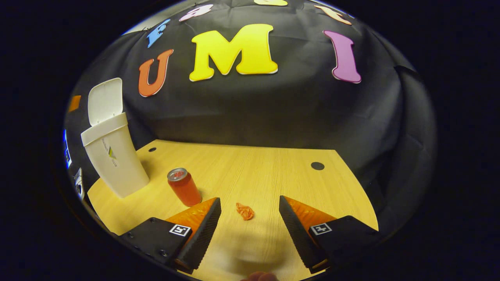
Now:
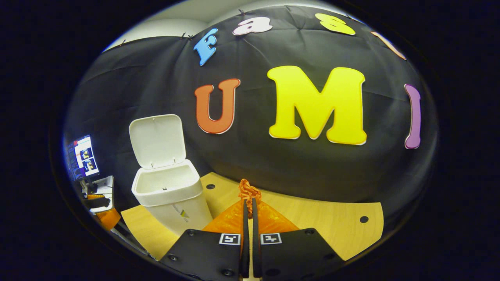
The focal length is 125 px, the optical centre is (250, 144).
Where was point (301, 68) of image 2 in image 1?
[218, 30]
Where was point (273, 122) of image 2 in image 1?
[192, 70]
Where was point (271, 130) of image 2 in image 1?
[191, 76]
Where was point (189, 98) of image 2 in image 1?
[134, 75]
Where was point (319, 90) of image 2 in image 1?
[229, 40]
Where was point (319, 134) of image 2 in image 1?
[229, 69]
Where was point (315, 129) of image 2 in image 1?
[225, 67]
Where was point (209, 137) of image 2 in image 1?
[147, 101]
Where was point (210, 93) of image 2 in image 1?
[150, 65]
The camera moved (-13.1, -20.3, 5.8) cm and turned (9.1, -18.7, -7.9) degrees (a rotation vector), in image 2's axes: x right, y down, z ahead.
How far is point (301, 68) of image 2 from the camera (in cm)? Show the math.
In image 1: (218, 30)
Lens distortion: too large to triangulate
Depth by eye ≈ 33.8 cm
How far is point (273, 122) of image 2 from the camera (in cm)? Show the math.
In image 1: (192, 70)
Lens distortion: too large to triangulate
Depth by eye ≈ 43.7 cm
